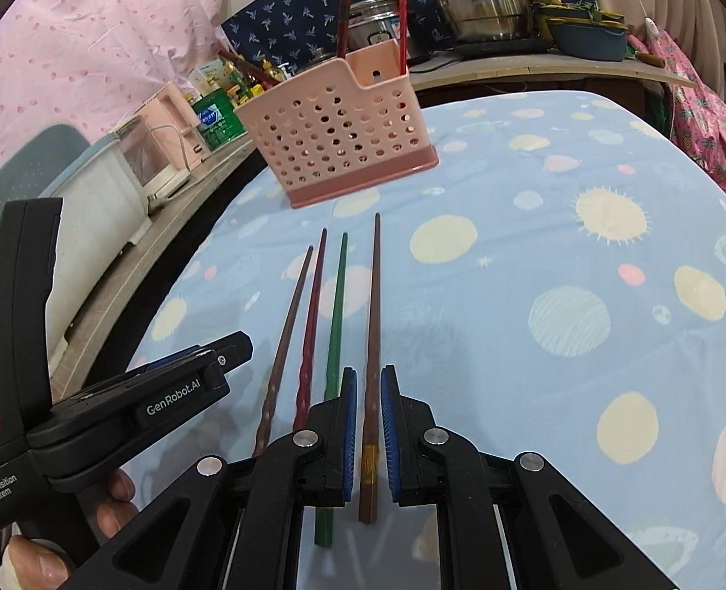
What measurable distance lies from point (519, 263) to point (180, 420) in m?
0.201

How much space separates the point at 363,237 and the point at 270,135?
0.163 m

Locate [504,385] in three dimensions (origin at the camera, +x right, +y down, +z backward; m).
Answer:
(0.070, 0.045, -0.139)

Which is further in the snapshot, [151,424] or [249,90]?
[249,90]

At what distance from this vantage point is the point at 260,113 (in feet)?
0.903

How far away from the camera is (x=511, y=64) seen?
0.476 metres

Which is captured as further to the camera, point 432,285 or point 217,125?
point 217,125

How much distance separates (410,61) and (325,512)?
102.0 cm

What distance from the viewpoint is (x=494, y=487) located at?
0.059m

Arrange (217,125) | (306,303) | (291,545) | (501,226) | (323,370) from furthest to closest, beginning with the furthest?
(217,125) → (306,303) → (501,226) → (323,370) → (291,545)

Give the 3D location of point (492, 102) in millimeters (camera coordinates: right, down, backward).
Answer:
(207, -311, -400)

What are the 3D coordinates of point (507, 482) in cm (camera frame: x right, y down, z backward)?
(3.5, 4.6, -6.0)

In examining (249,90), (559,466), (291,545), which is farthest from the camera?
(249,90)

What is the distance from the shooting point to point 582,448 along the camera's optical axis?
10.0 centimetres

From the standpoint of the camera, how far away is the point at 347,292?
227 mm

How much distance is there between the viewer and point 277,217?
0.368 m

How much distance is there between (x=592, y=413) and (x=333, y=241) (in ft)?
0.788

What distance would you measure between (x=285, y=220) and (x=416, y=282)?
20.7 cm

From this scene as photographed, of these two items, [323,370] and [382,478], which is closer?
[382,478]

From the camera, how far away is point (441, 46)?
2.855 feet

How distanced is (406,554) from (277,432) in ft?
0.341

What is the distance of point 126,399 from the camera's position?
72 mm

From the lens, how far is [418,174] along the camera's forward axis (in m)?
0.303
